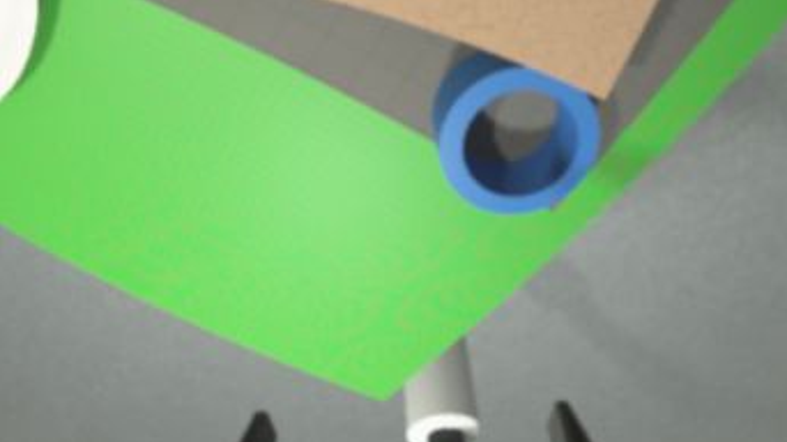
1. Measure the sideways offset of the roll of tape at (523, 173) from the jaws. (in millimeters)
Looks like 87 mm to the right.
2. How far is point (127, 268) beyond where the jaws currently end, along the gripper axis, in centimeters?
About 24 cm along the axis.
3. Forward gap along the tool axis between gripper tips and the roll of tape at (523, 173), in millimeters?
224 mm from the fingertips.
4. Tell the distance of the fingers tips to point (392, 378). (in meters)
Approximately 0.40 m.
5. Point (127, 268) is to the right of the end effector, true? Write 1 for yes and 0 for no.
0
